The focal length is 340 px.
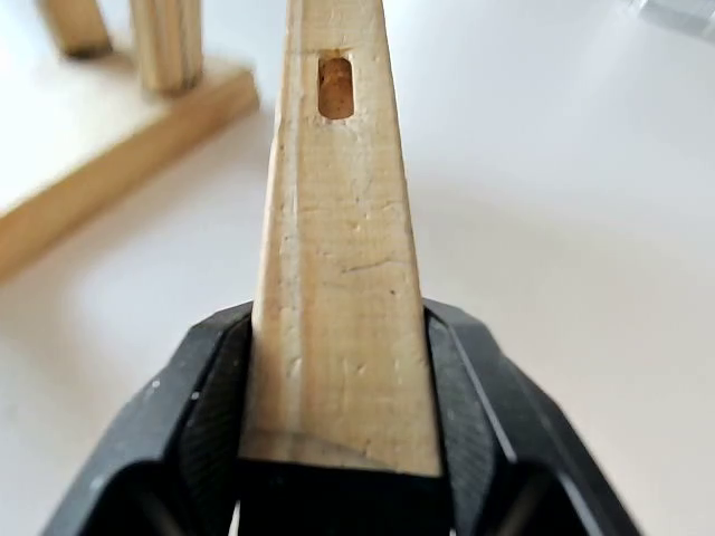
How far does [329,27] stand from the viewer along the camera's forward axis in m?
0.128

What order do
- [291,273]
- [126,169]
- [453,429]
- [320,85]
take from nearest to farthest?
[453,429]
[291,273]
[320,85]
[126,169]

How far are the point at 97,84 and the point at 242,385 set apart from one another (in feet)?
0.752

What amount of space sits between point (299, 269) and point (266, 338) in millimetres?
19

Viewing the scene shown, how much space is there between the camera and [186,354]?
65 millimetres

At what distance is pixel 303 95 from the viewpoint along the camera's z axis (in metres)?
0.113

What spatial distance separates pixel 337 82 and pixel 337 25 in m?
0.030

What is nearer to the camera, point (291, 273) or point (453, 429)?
point (453, 429)

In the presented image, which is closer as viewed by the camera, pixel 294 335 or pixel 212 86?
pixel 294 335

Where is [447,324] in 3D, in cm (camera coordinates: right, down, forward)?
(2.1, 0.8, 7.2)

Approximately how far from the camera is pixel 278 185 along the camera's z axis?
9.8 cm

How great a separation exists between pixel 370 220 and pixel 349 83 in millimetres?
59

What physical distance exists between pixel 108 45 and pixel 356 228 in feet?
0.841

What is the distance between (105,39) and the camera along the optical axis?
220 millimetres

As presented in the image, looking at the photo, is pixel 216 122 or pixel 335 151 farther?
pixel 216 122

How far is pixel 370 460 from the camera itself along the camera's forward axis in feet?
0.217

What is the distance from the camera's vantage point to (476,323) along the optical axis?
7.2 cm

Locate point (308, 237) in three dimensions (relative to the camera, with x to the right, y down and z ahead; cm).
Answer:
(-1.1, -1.3, 9.1)

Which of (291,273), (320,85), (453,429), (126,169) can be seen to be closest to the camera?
(453,429)

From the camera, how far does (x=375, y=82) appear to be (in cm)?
11.6

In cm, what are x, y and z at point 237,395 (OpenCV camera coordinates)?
(-2.3, 2.3, 7.0)

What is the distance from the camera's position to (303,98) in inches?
4.41
